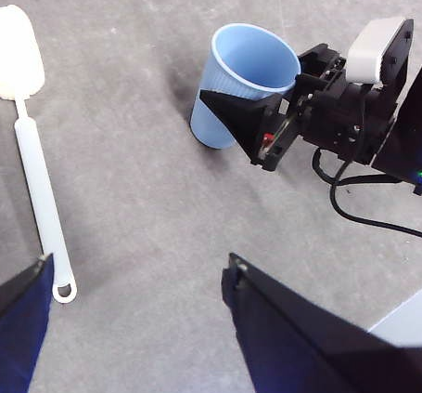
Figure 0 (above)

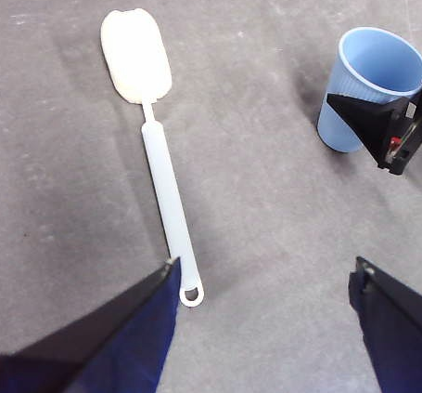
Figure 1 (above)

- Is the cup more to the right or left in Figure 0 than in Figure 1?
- Left
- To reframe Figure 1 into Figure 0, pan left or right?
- Right
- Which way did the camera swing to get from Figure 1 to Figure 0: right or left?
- Right
